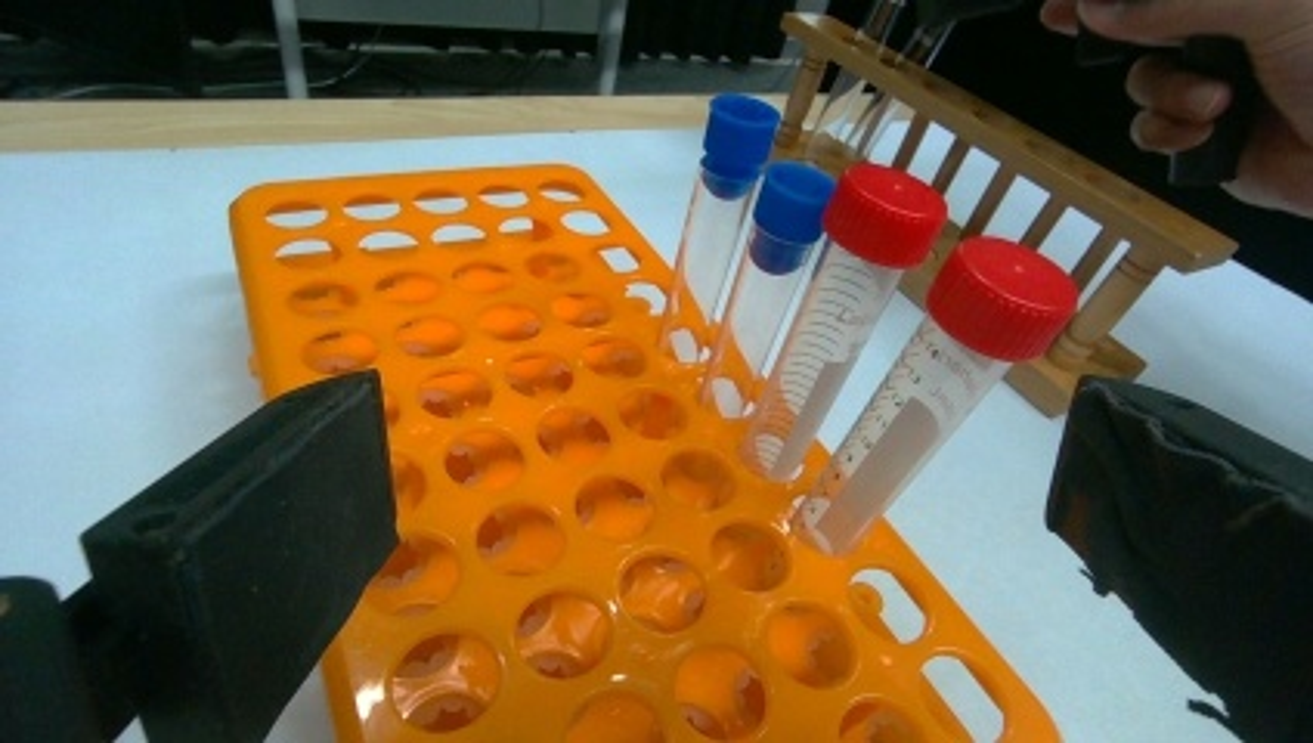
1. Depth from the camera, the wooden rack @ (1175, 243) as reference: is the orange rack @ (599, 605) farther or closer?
Closer.
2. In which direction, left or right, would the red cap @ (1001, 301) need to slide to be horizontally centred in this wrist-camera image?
Left.
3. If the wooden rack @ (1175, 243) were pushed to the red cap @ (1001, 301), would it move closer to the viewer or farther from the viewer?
Closer.
